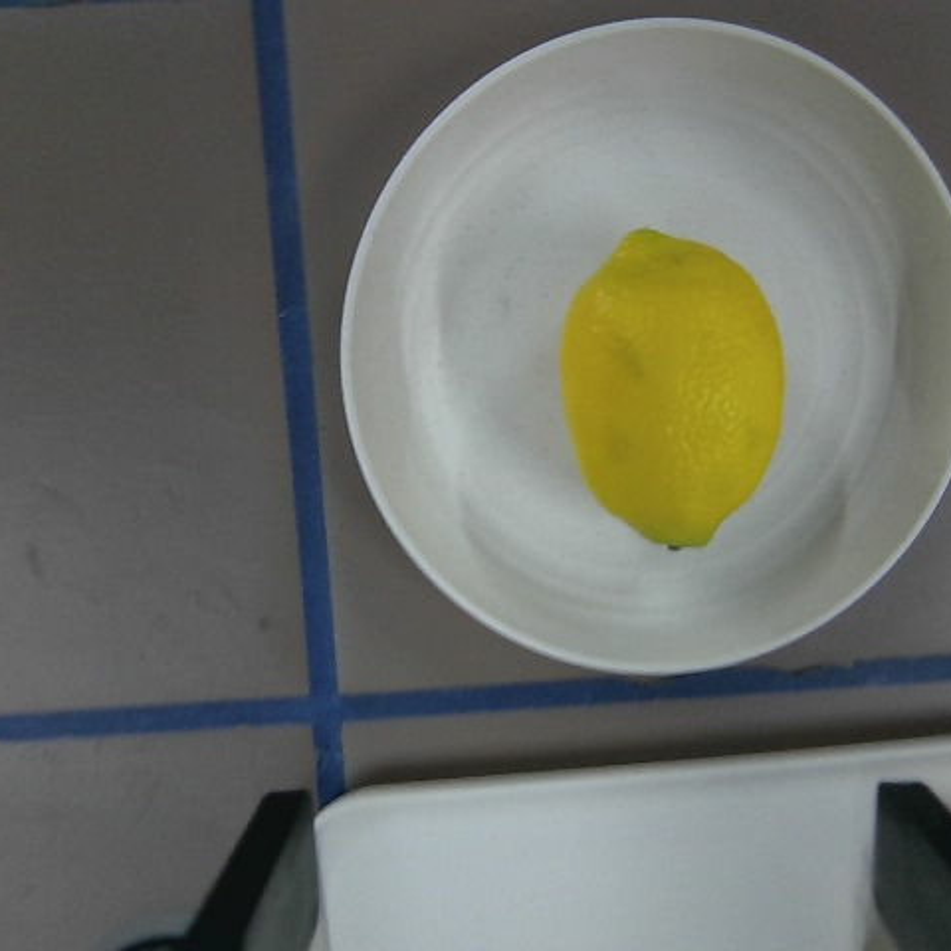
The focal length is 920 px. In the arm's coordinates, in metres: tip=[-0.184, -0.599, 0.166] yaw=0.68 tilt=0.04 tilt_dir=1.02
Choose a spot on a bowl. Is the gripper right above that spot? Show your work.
Bowl: at (704, 129)
Where the gripper would land: (546, 622)
Error right in the picture ≈ 0.052 m
Error up in the picture ≈ 0.157 m
Picture right, in the arm's axes = (cos(yaw), sin(yaw)) = (cos(0.68), sin(0.68)) = (0.778, 0.629)
Picture up, in the arm's axes = (-sin(yaw), cos(yaw)) = (-0.629, 0.778)
Move = error right × picture right + error up × picture up = 0.052 × (0.778, 0.629) + 0.157 × (-0.629, 0.778) = (-0.058, 0.155) m
Target = tip + move = (-0.184, -0.599) + (-0.058, 0.155) = (-0.242, -0.444) m
Length of the move = √((-0.058)² + 0.155²) = 0.165 m
Lined up (within 0.02 m)? 0.165 ≥ 0.02, so no
